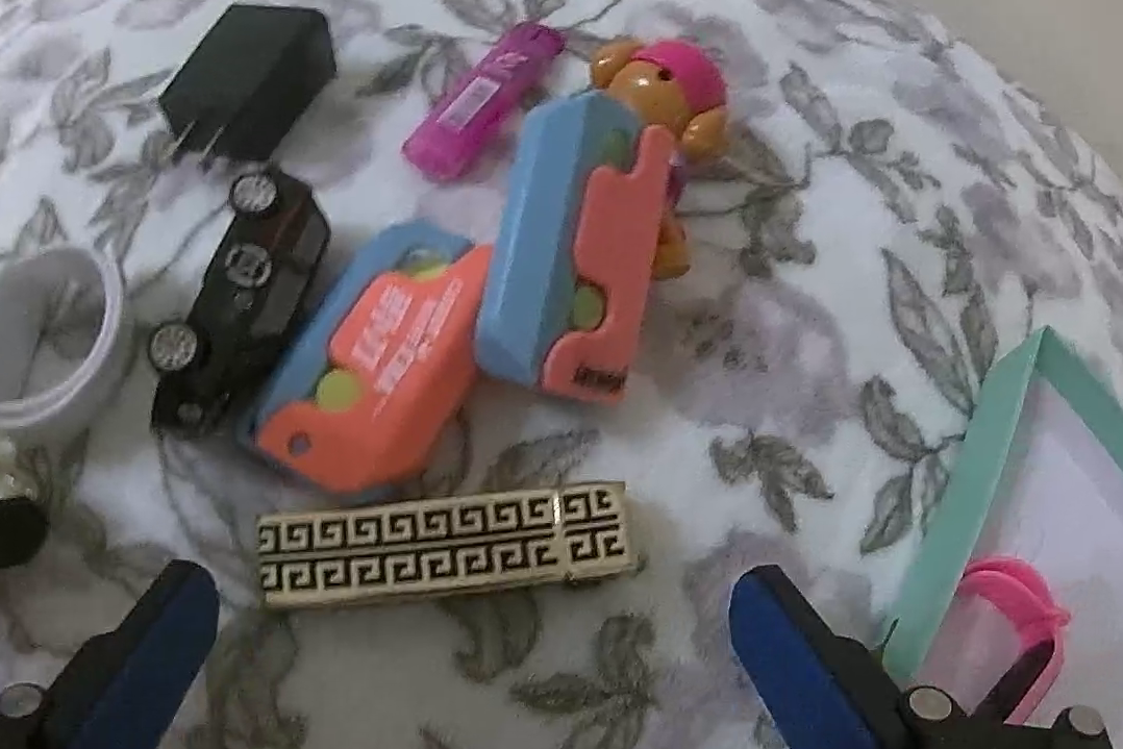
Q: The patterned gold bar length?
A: 7.9 cm.
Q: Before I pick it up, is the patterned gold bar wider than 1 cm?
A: Yep.
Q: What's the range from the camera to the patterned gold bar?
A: 12.8 cm.
